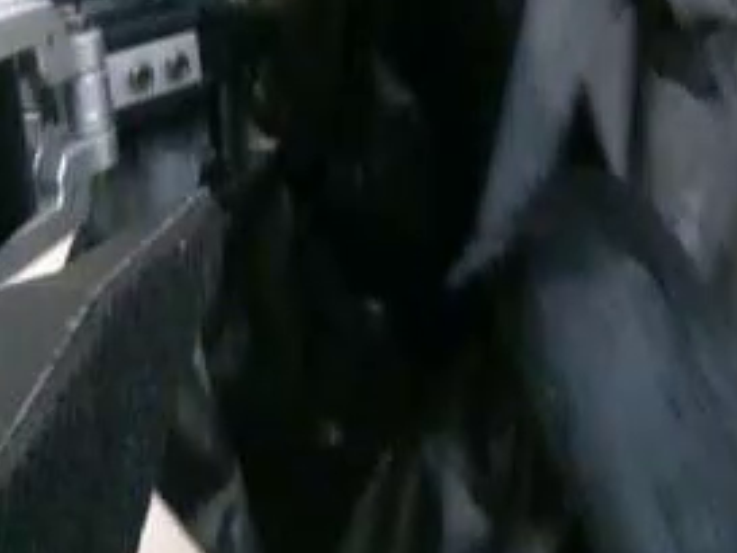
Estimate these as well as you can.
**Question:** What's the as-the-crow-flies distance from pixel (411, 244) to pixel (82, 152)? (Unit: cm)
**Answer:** approx. 14.5 centimetres

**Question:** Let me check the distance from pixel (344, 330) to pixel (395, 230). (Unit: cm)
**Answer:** approx. 3.8 centimetres

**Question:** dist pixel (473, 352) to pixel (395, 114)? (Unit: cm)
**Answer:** approx. 7.4 centimetres

